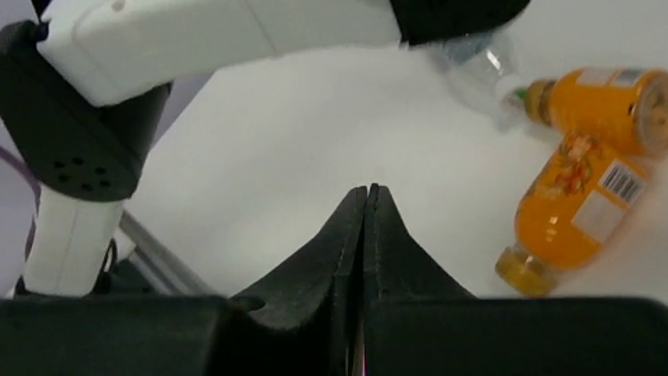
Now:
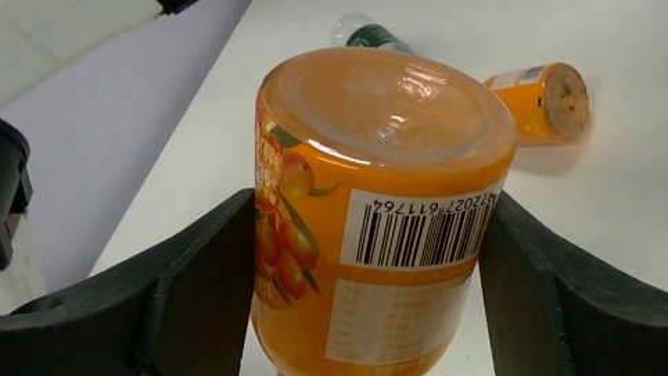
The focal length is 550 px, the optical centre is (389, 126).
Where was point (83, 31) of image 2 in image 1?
moved
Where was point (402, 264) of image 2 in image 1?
moved
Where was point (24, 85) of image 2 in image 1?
moved
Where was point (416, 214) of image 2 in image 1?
moved
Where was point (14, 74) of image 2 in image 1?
moved
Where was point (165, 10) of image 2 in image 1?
moved
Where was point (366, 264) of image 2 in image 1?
moved
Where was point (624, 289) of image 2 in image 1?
on the gripper
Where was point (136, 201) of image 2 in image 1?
[187, 115]
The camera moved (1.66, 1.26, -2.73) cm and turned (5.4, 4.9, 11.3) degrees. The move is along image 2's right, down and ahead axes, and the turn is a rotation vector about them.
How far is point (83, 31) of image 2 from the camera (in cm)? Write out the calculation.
Match in image 1: it moved, so can't triangulate
Depth by eye ≈ 26.6 cm
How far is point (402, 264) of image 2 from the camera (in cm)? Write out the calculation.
Match in image 1: it moved, so can't triangulate
Depth by eye ≈ 11.1 cm
